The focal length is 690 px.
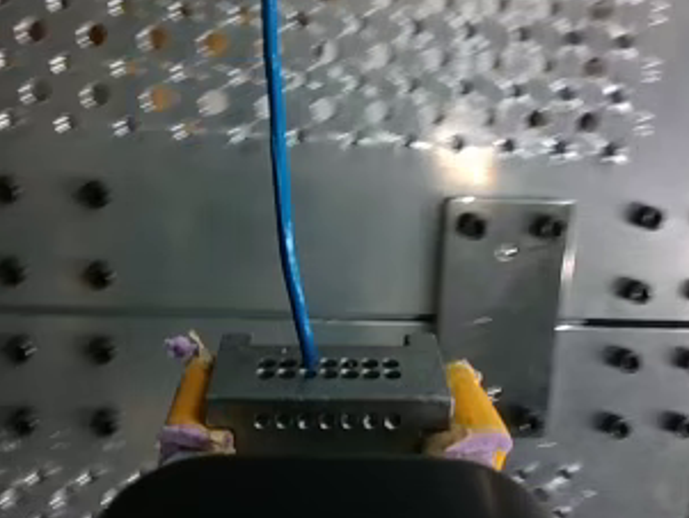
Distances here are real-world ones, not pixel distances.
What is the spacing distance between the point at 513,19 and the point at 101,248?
0.561 feet

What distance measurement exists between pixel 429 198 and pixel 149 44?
0.114 m

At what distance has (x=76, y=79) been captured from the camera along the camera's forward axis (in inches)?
9.30

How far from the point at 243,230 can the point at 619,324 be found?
158 mm

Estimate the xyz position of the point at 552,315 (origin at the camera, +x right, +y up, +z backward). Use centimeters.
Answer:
(8.3, -2.2, -27.7)

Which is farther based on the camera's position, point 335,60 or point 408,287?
point 408,287

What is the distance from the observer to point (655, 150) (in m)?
0.273

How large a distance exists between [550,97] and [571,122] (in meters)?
0.013

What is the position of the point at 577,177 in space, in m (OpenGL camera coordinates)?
(0.090, 0.031, -0.271)

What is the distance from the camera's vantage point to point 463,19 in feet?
0.824

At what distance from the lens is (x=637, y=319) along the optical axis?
0.289 metres

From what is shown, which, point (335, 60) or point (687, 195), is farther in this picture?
point (687, 195)

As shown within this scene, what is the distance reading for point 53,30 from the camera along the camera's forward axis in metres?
0.232

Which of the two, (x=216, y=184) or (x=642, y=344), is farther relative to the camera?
(x=642, y=344)

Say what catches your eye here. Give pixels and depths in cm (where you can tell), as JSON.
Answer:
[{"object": "dark grey connector", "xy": [326, 386]}, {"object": "bolted metal plate", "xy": [502, 289], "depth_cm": 27.2}, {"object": "blue cable", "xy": [284, 170]}]

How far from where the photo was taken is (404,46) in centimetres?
25.0

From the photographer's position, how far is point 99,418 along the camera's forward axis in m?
0.265

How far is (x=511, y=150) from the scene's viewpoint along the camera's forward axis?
265mm
